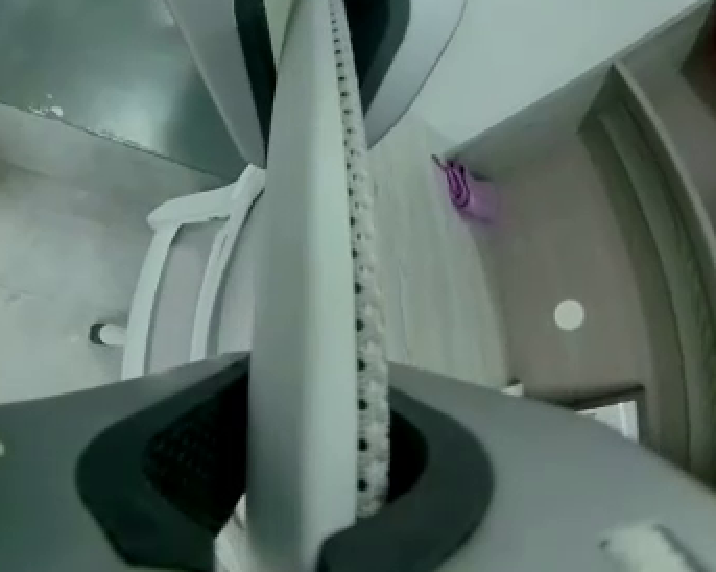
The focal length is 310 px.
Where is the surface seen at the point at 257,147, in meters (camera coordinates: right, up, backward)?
(-0.037, 0.052, -0.106)

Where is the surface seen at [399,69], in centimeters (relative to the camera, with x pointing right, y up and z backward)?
(1.7, 7.0, -8.9)

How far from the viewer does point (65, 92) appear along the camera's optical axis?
0.401m

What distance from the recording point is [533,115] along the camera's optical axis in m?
0.468

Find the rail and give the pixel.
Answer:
(309, 182)

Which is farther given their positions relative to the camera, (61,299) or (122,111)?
(61,299)

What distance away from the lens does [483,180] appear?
610mm

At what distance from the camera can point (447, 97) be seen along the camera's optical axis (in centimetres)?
70.9

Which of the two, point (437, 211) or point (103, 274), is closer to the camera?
point (437, 211)

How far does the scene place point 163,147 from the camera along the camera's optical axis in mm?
573

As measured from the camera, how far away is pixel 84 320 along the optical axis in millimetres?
632

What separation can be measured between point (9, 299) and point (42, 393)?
242 millimetres

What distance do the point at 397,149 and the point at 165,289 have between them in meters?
0.409

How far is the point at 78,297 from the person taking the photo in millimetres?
623

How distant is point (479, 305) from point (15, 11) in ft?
3.975

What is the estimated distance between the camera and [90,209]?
0.651m

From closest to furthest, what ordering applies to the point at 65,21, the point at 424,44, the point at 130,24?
1. the point at 424,44
2. the point at 65,21
3. the point at 130,24

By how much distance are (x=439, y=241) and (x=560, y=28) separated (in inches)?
22.15
